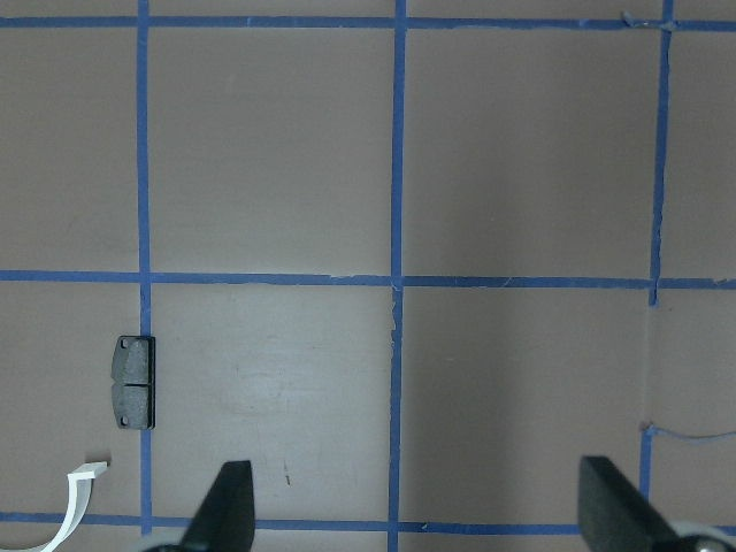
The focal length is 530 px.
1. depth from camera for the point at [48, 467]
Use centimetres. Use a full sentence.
In this image, the depth of the point at [48, 467] is roughly 52.0cm.
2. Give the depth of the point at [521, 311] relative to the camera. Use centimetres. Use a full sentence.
From the viewpoint of this photo, the point at [521, 311] is 50.4cm away.
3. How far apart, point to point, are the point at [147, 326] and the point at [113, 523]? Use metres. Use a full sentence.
As the crow flies, the point at [147, 326] to the point at [113, 523] is 0.199m.
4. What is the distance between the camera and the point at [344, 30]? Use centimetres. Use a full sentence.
The estimated depth of the point at [344, 30] from the camera is 49.3cm.
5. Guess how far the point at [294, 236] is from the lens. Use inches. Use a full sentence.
The point at [294, 236] sits 19.8in from the camera.
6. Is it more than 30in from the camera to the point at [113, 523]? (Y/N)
N
